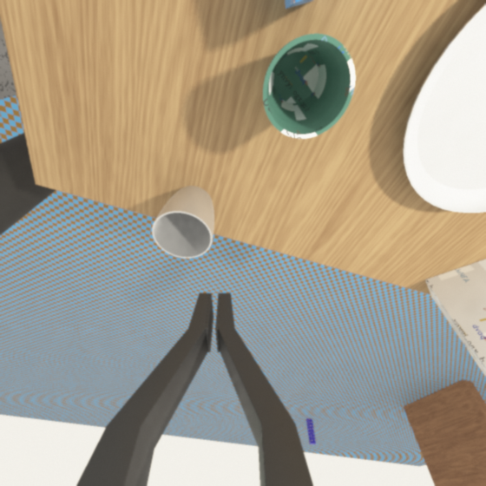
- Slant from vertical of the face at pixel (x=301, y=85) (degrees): 90 deg
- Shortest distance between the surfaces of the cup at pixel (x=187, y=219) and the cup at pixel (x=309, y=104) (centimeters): 9 cm
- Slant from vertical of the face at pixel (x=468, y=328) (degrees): 0 deg
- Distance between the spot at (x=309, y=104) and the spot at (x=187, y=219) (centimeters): 15 cm
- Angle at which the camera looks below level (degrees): 50 deg
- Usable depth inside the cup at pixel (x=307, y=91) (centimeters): 5 cm
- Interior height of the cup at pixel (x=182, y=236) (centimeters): 5 cm
